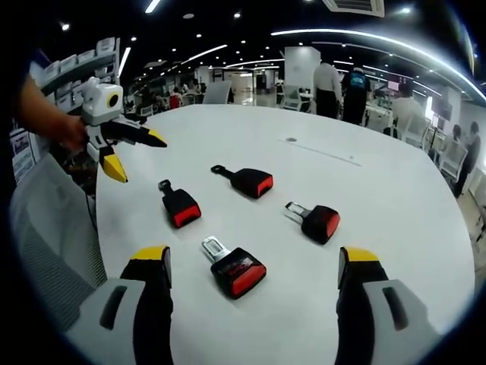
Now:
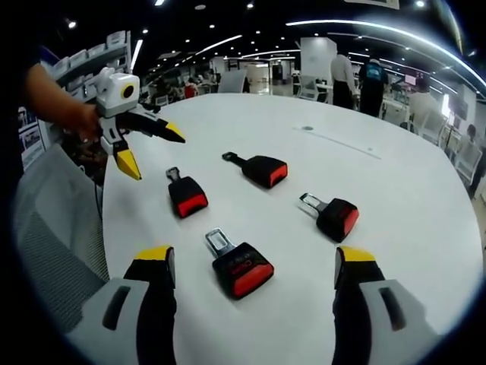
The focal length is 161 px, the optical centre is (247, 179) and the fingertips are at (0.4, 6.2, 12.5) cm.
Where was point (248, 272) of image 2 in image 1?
[244, 273]
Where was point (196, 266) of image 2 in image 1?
[194, 271]
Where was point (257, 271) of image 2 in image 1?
[251, 271]
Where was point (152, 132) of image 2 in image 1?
[135, 140]
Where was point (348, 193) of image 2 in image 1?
[331, 200]
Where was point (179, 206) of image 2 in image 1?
[175, 217]
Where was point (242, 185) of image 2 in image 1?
[231, 196]
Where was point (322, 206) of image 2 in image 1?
[306, 213]
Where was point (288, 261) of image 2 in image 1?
[278, 263]
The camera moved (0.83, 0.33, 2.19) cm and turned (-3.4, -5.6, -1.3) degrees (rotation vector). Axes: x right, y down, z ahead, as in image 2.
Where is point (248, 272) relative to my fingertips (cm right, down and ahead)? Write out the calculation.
Same point in image 1: (244, 273)
Lens distortion: too large to triangulate
Estimated depth ≈ 13.0 cm
Right of the camera ≈ 0.1 cm
Down from the camera ≈ 8.6 cm
Offset = (right, down, depth) - fingertips = (0.1, 8.6, 13.0) - (0.4, 6.2, 12.5) = (-0.3, 2.4, 0.5) cm
Is that point where the fingertips would close? no
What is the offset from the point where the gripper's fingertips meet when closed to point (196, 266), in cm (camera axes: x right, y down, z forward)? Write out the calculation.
Same point in image 1: (194, 271)
Lens distortion: large, but it has little effect on this depth
Without the rotation = (194, 271) rotated by (3.4, 5.6, 1.3) degrees = (210, 256)
Disparity in x = 210 - 196 = 14 px
Pixels from centre = 210 - 247 = -37 px
Depth = (focal length × move right - pixels from centre × move ahead) / disparity = (161 × 0.83 - (-37) × 2.19) / 14 = (133.63 - (-81.03)) / 14 = 214.66 / 14 = 15.3 cm
Right of the camera ≈ -5.7 cm
Down from the camera ≈ 9.7 cm
Offset = (right, down, depth) - fingertips = (-5.7, 9.7, 15.3) - (0.4, 6.2, 12.5) = (-6.1, 3.5, 2.8) cm
Is that point where the fingertips would close? no
